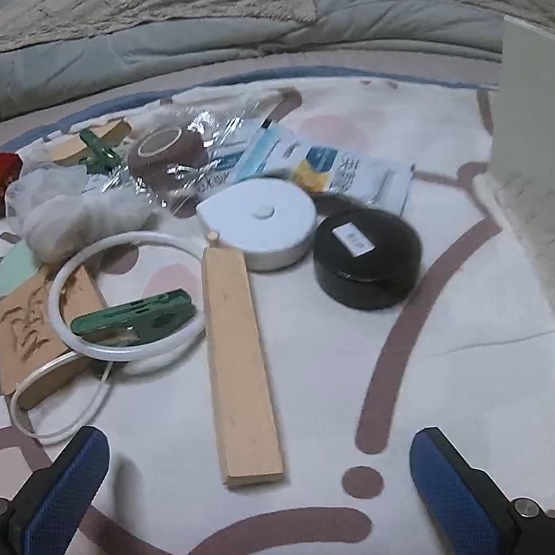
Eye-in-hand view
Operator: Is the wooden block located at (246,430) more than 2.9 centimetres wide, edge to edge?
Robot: No
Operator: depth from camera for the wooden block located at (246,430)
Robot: 11.0 centimetres
